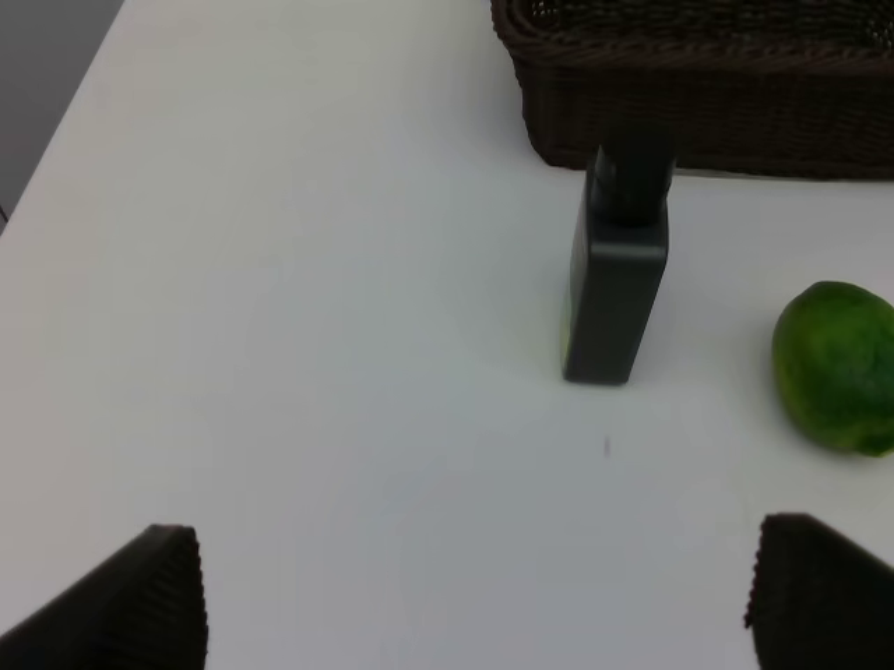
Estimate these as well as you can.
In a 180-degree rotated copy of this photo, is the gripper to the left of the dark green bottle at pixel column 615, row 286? no
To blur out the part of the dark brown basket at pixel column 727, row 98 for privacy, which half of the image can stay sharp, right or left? left
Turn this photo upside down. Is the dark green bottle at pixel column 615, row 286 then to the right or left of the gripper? left
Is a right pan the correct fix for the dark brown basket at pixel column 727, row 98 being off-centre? yes
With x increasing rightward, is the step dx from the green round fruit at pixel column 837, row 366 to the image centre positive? no
